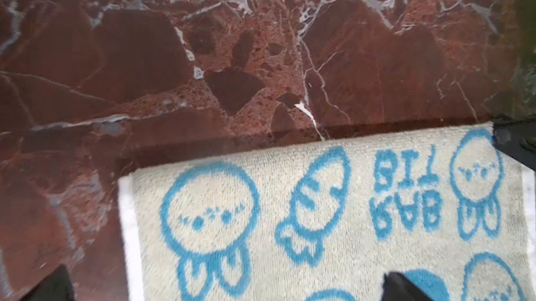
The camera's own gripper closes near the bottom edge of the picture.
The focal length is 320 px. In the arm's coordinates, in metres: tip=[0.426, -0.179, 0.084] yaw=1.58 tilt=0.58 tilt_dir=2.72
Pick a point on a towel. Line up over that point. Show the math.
Towel: pixel (266, 239)
Going straight down, the gripper lands at: (184, 226)
Gap right in the picture: about 0.043 m
Gap up in the picture: about -0.009 m
Picture right, in the arm's axes = (cos(yaw), sin(yaw)) = (cos(1.58), sin(1.58)) = (-0.009, 1.000)
Picture up, in the arm's axes = (-sin(yaw), cos(yaw)) = (-1.000, -0.009)
Move = gap right * picture right + gap up * picture up = 0.043 * (-0.009, 1.000) + (-0.009) * (-1.000, -0.009) = (0.009, 0.043) m
Goal = tip + move = (0.426, -0.179) + (0.009, 0.043) = (0.435, -0.136) m
Length of the move = sqrt(0.009^2 + 0.043^2) = 0.044 m
Lined up to begin with (within 0.02 m)? 0.044 >= 0.02, so no
